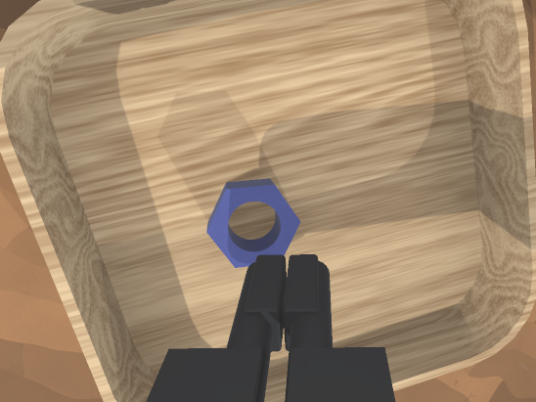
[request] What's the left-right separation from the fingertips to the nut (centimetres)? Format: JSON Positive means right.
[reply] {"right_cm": -1.5}
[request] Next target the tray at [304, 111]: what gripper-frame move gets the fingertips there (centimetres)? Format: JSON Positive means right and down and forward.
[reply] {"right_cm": 0.3, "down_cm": -3.2, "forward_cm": 7.1}
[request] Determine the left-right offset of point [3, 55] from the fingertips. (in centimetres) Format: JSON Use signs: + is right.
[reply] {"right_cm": -8.1}
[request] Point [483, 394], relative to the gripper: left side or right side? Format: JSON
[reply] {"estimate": "right"}
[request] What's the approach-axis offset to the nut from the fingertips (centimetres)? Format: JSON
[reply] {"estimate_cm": 4.3}
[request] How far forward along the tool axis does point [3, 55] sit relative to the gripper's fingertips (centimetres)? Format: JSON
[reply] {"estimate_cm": 2.1}
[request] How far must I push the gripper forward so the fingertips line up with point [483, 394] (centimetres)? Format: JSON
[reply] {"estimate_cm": 5.9}
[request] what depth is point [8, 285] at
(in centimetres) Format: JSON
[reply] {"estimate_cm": 16.7}
